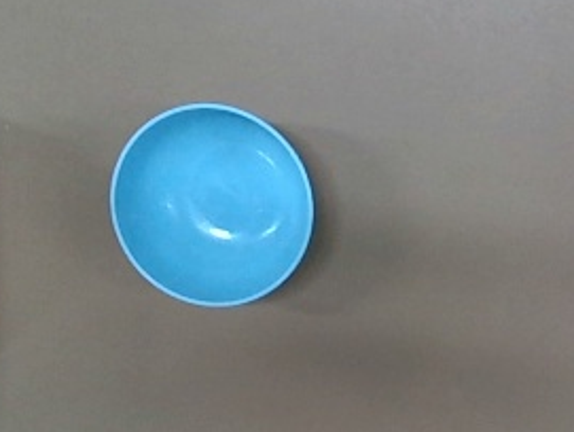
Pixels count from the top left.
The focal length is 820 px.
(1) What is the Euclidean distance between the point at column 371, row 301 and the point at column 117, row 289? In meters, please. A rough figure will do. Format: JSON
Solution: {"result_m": 0.19}
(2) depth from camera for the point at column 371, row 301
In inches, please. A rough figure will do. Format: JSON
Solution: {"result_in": 24}
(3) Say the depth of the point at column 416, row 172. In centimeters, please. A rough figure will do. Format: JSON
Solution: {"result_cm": 57}
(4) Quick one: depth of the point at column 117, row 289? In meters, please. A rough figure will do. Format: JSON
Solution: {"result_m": 0.64}
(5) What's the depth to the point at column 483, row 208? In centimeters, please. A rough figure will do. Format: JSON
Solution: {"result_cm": 57}
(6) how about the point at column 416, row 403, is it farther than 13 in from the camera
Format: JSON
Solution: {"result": true}
